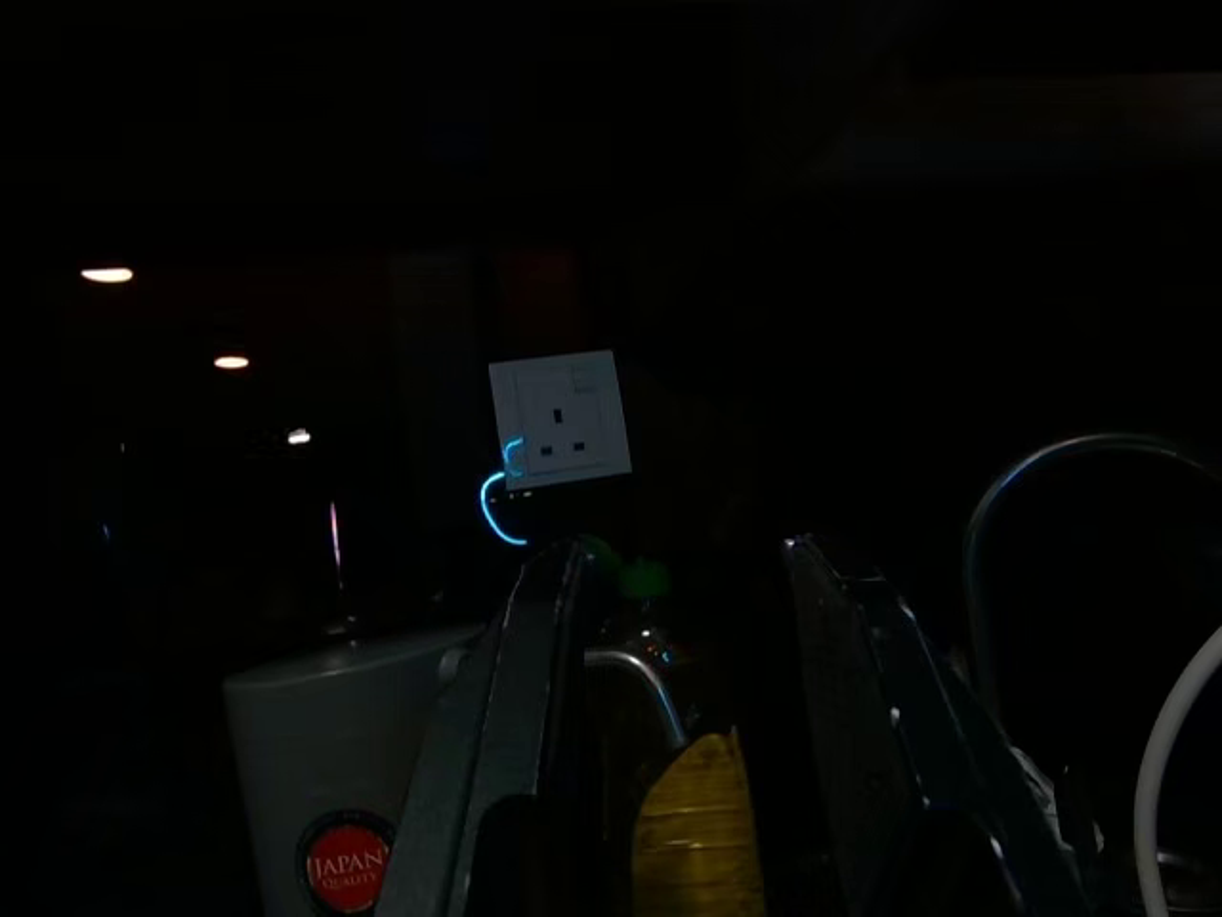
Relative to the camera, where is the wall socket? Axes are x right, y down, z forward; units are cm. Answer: (-4.3, -3.4, 51.3)
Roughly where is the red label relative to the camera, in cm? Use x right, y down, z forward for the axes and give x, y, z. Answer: (-12.0, 17.6, 33.5)
